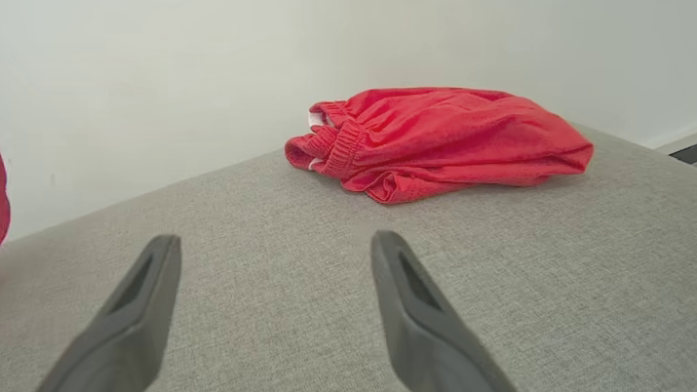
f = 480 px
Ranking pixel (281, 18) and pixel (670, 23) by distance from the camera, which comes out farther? Pixel (670, 23).
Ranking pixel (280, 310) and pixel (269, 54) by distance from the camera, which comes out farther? Pixel (269, 54).
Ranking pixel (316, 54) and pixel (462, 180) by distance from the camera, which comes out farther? Pixel (316, 54).
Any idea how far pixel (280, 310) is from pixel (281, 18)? 43.6 cm.
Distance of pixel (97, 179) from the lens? 57.8 cm.
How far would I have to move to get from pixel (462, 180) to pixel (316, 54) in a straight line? 35.9 cm.
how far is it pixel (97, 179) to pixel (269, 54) 26.9 cm.
